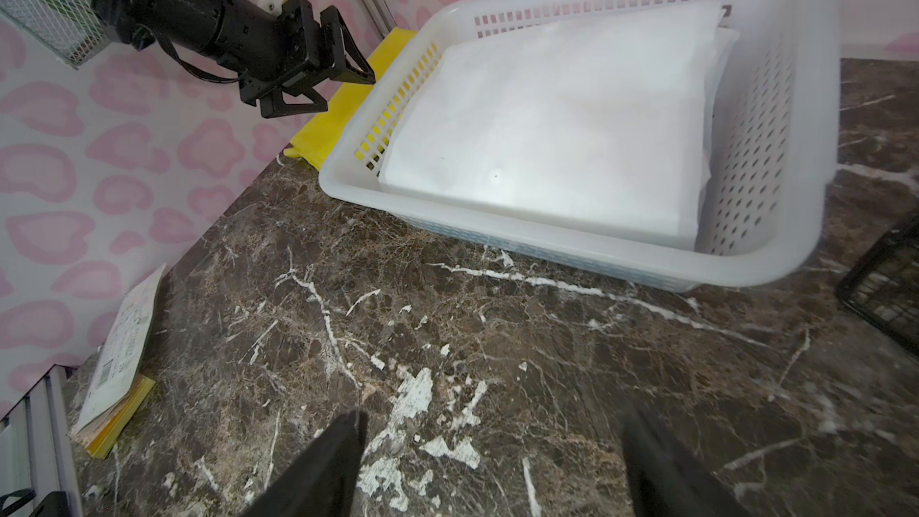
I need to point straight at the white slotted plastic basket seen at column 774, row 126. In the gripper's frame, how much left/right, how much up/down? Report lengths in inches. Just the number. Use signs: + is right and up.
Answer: (6.9, 2.0)
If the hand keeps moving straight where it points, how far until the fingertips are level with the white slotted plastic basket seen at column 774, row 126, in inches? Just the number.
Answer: 6.0
